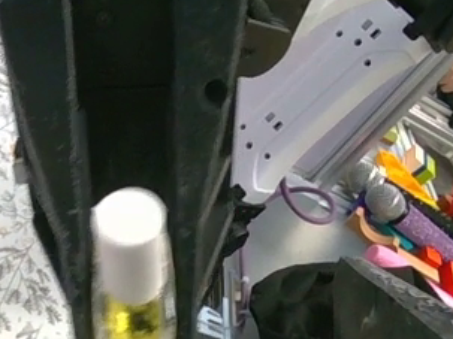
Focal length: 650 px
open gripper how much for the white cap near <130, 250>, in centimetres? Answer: I'd estimate 1.6 centimetres.
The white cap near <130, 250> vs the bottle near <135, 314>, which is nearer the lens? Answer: The white cap, it seems.
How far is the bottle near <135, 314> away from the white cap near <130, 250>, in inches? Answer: 1.2 inches or so.
